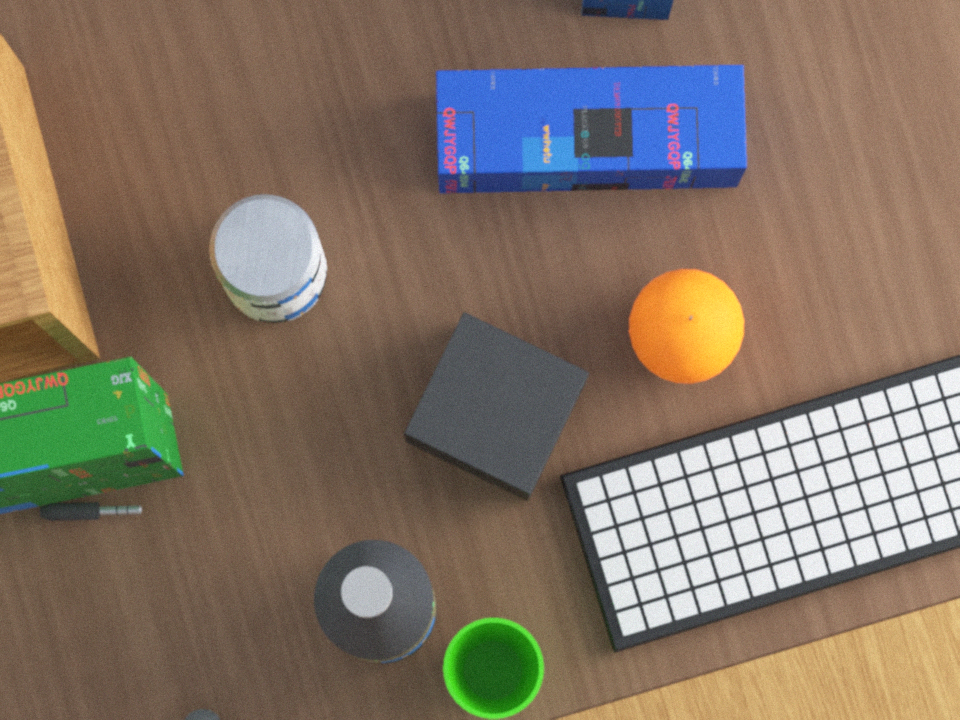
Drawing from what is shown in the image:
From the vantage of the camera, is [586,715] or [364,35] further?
[586,715]

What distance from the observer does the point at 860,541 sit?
199.1cm

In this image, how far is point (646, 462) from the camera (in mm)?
2001

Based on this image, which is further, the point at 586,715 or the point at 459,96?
the point at 586,715

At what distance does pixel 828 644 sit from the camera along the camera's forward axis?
2629 millimetres

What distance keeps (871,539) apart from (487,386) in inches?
11.47

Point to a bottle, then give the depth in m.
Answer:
[375,601], 1.703 m

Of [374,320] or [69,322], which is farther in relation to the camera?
[374,320]

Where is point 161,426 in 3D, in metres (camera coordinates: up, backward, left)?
(-0.045, -1.918, 0.214)

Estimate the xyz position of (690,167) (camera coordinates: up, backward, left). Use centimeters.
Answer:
(13.3, -196.4, -14.5)

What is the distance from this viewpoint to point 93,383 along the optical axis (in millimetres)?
1802

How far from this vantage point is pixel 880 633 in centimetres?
263.0

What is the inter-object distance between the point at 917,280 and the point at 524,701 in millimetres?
426

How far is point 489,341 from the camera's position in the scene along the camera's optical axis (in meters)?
1.961

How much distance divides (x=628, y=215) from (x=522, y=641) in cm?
32.4

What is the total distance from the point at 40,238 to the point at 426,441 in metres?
0.301

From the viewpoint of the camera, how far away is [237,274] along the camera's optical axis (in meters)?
1.920

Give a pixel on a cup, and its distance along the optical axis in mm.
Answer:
[493, 668], 1993 mm

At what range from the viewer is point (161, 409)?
1945 millimetres
